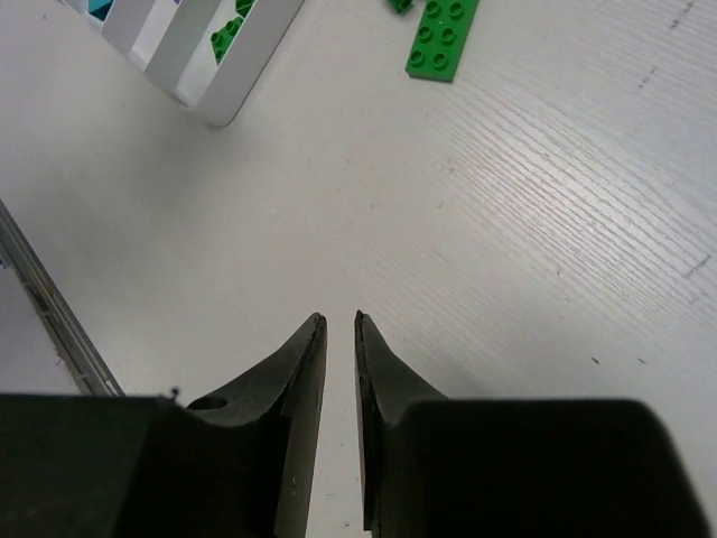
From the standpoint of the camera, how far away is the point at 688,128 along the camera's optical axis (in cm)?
22.5

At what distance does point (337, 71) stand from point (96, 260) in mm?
306

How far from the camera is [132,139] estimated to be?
0.423 metres

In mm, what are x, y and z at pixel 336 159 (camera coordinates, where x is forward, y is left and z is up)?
(318, 16, 84)

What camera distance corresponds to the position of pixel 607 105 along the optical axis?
0.242m

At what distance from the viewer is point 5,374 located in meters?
0.493

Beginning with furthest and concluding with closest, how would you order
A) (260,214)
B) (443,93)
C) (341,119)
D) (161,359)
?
(161,359), (260,214), (341,119), (443,93)

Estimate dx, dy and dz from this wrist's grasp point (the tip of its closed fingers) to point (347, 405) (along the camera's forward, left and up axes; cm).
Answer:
(15.5, 0.1, -7.3)

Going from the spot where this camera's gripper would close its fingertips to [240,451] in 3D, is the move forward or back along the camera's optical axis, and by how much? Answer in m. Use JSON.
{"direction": "back", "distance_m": 0.101}

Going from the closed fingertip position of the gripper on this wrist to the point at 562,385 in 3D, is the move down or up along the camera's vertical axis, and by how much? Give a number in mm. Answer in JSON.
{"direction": "down", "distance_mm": 45}

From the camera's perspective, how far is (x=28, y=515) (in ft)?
0.096

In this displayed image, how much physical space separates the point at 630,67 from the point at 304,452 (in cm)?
26.3

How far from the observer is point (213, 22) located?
1.234 feet

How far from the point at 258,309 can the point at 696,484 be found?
0.946 ft

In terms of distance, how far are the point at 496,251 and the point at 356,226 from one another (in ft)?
0.319

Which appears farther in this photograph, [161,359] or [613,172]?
[161,359]

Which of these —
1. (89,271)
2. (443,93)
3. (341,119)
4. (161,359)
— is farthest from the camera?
(89,271)

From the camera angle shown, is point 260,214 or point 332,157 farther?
point 260,214

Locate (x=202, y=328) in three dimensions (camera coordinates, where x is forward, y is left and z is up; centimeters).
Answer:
(36.9, 13.2, -4.5)

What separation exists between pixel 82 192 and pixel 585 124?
0.467m

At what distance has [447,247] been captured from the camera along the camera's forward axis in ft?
0.915

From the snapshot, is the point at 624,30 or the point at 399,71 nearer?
the point at 624,30

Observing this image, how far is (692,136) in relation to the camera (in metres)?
0.224

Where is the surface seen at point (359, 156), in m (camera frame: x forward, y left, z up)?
(0.310, 0.000, 0.084)

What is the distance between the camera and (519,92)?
0.264 meters

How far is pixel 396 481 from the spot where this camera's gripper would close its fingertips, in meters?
0.102

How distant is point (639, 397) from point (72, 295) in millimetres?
503
